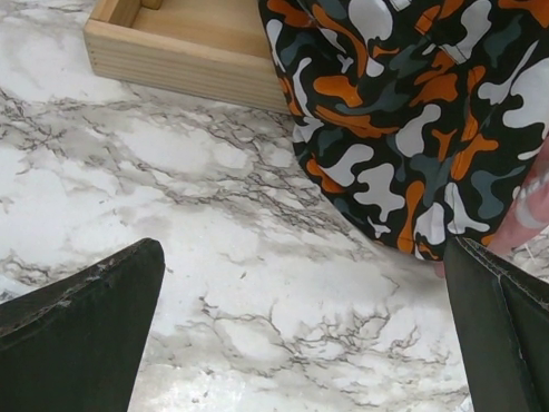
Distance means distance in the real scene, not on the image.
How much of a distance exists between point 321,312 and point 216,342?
0.082 metres

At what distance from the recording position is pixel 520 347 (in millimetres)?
90

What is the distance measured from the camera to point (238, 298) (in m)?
0.375

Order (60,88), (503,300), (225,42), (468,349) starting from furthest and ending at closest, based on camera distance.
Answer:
(225,42) → (60,88) → (468,349) → (503,300)

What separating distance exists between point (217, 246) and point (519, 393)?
31.6 cm

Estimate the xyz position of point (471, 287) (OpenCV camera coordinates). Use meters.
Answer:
(0.051, 0.021, 0.120)

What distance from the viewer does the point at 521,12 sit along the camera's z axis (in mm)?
238

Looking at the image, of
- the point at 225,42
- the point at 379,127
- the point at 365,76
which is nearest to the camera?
the point at 365,76

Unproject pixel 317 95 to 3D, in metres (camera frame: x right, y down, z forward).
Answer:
(0.030, -0.076, 0.326)

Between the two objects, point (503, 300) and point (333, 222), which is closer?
point (503, 300)

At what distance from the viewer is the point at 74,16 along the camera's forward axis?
49.0 cm

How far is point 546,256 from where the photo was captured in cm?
42.6

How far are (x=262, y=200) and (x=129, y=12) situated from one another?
0.231 m

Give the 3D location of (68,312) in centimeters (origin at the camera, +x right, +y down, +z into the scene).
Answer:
(-4.0, 2.0, 9.9)

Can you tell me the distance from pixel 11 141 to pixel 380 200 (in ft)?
1.007

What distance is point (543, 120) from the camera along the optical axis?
9.72 inches

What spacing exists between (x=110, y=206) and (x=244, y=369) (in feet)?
0.542

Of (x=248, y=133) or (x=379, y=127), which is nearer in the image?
(x=379, y=127)

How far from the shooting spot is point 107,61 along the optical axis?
441 mm

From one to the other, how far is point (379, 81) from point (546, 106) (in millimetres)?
93

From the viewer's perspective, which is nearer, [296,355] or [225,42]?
[296,355]

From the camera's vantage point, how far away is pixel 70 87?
0.449m

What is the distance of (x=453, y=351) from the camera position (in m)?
0.373
